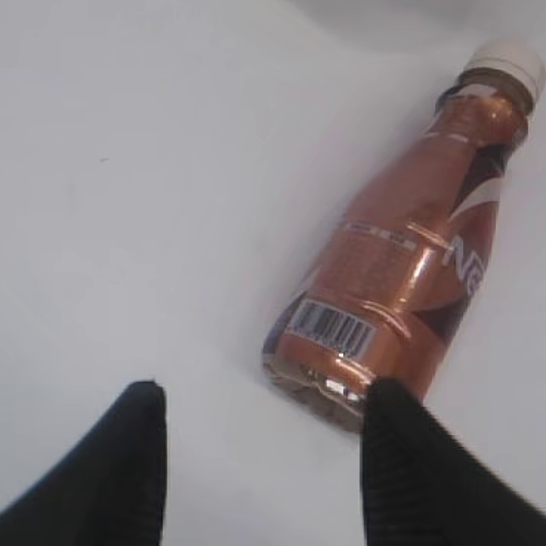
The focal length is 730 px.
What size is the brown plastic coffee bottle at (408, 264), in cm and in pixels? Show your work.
Actual size: about 16.4 cm
Endpoints: (316, 412), (537, 58)
Size in the image = sqrt((537 - 316)^2 + (412 - 58)^2) = 417 px
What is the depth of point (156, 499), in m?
0.108
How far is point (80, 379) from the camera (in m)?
0.278
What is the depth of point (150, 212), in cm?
30.2
